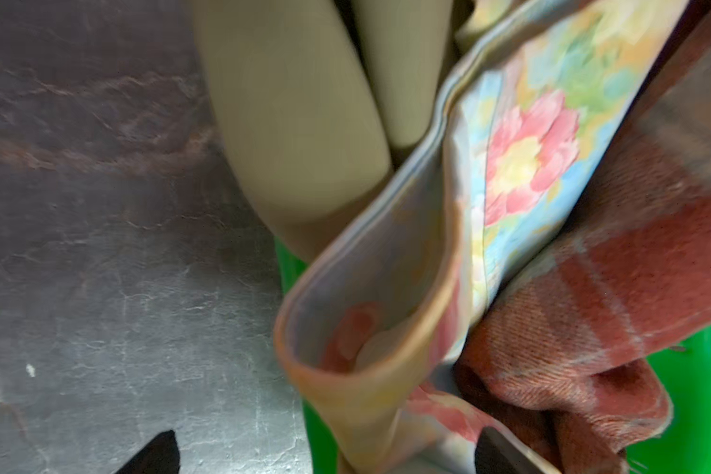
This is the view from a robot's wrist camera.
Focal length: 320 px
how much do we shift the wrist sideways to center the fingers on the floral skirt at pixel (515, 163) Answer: 68 mm to the right, roughly.
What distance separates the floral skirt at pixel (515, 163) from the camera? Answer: 113 mm from the camera.
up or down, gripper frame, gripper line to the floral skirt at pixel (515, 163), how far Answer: A correction of 67 mm up.
